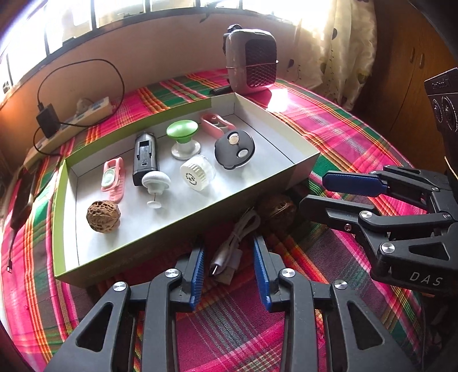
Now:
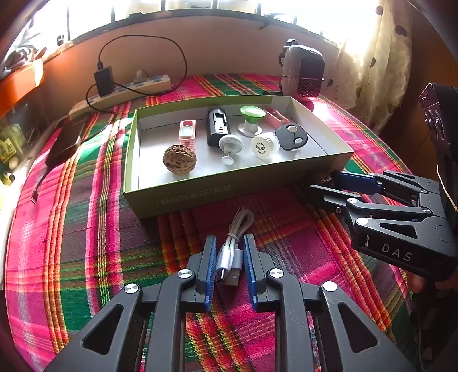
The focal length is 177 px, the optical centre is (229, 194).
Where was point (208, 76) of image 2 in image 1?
[152, 86]
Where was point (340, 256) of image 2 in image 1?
hidden
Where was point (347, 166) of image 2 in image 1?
[315, 167]
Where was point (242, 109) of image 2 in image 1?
[169, 129]
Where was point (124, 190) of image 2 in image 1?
[55, 273]
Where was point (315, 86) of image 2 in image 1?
[269, 71]
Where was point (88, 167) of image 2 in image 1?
[41, 229]
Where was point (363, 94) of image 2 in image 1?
[329, 69]
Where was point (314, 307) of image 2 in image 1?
on the gripper
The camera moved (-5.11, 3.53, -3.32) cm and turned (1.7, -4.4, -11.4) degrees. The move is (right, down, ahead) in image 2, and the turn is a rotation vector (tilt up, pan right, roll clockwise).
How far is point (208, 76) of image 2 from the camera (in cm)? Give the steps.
Match in image 1: (152, 86)
Lens distortion: too large to triangulate
Depth by eye ≈ 41.6 cm
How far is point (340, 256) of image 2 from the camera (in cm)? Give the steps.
Match in image 1: hidden, so can't triangulate
Depth by eye ≈ 12.6 cm
